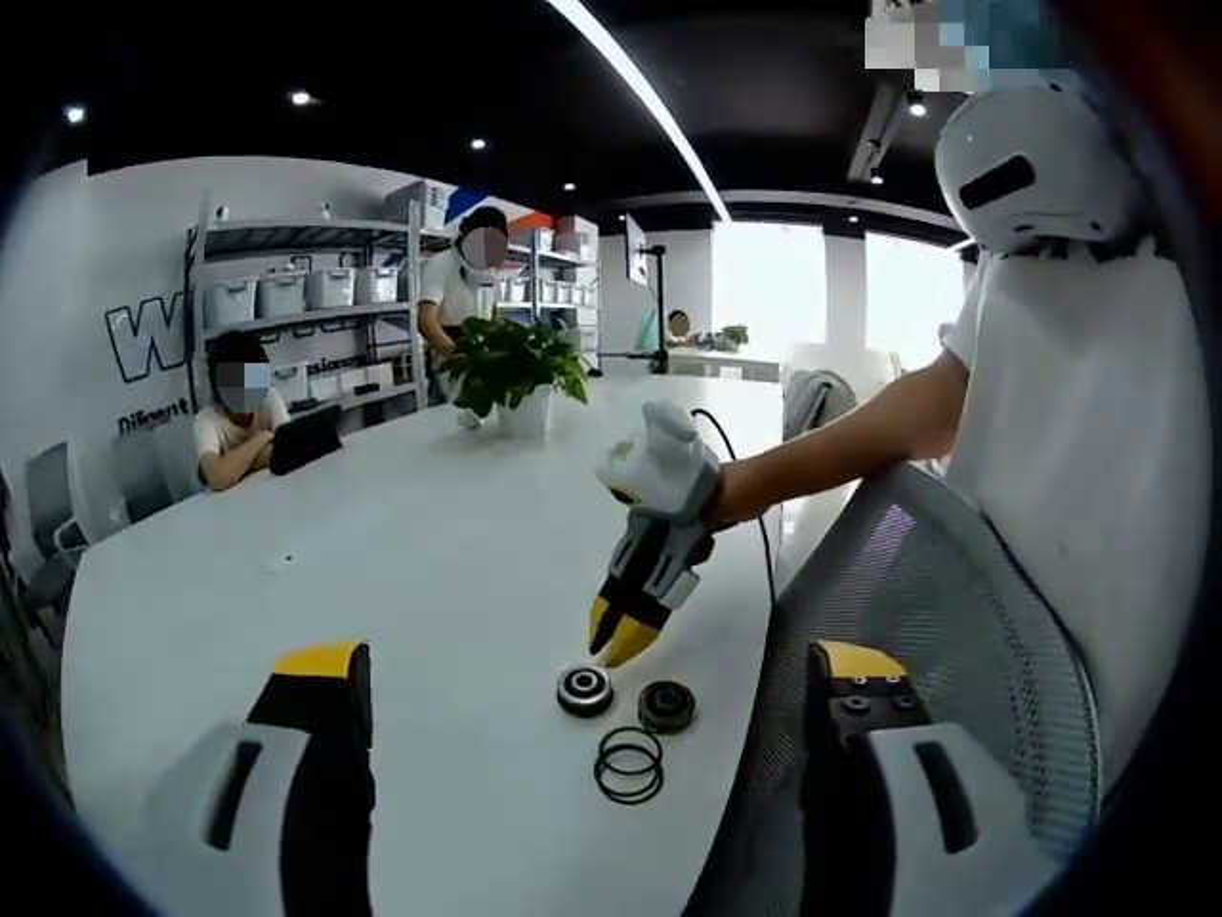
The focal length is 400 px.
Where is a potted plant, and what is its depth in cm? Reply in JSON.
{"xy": [506, 363], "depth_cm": 88.6}
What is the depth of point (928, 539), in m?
0.205
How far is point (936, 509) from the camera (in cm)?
21.1
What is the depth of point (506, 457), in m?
0.841
